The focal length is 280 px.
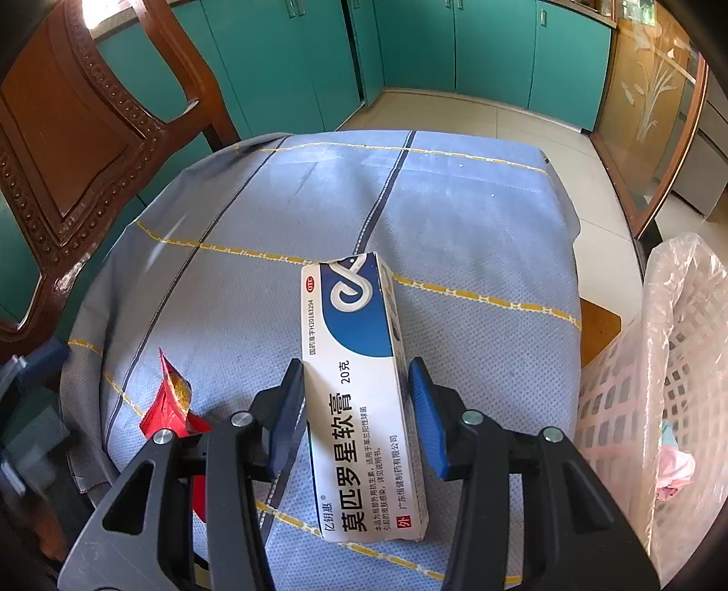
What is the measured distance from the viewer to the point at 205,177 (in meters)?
0.298

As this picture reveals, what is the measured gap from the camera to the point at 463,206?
0.200m

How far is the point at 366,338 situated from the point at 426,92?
1716mm

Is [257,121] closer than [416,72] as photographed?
Yes

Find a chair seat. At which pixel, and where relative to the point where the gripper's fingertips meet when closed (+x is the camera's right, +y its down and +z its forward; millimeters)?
[455,218], offset (70, -93, 66)

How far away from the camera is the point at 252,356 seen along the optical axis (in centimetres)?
16.5

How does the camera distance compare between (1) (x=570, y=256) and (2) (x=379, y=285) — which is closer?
(2) (x=379, y=285)

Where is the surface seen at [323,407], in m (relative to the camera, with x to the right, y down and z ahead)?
(-0.015, 0.046, 0.108)

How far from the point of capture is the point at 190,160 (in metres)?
0.514

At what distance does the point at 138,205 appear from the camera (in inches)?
17.56

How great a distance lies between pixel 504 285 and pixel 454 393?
0.318 ft

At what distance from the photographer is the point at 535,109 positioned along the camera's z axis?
3.527 ft

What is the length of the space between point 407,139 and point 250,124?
632mm

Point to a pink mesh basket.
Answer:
[674, 373]

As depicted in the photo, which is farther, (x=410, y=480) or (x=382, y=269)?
(x=382, y=269)

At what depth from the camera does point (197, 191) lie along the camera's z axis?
29.3 cm

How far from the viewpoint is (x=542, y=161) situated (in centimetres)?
22.3

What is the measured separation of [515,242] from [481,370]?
98 millimetres

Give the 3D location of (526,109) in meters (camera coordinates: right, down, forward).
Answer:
(0.930, -1.041, 1.105)
